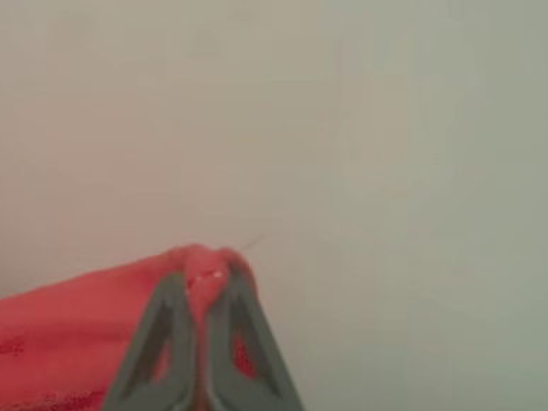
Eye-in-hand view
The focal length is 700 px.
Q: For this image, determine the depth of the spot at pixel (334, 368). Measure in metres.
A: approx. 0.379 m
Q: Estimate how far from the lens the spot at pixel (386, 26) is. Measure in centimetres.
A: approx. 29.7 cm
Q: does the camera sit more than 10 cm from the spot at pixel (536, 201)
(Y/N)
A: Y
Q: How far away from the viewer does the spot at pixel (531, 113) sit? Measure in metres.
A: approx. 0.303 m
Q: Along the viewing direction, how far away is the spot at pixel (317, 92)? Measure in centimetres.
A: approx. 31.2 cm
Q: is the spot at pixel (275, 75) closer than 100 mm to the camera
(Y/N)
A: N
